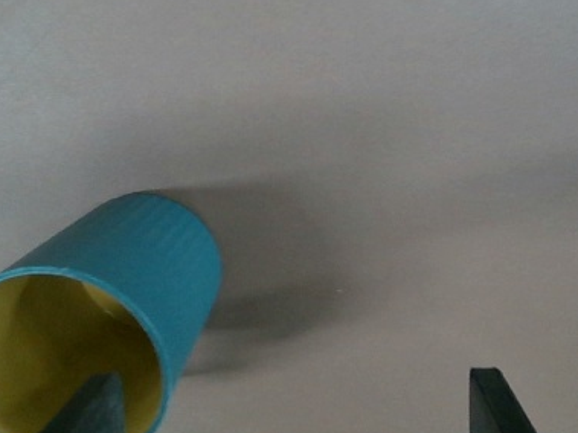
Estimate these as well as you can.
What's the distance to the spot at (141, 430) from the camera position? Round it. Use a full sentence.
From the lens, the spot at (141, 430) is about 23 centimetres away.
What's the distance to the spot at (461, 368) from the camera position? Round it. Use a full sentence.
From the lens, the spot at (461, 368) is about 31 centimetres away.
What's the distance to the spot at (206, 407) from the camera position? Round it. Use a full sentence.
From the lens, the spot at (206, 407) is about 33 centimetres away.
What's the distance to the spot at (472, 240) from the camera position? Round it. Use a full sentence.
From the lens, the spot at (472, 240) is about 28 centimetres away.
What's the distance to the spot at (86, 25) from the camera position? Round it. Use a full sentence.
From the lens, the spot at (86, 25) is about 27 centimetres away.
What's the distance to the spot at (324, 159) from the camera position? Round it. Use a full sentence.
From the lens, the spot at (324, 159) is about 28 centimetres away.
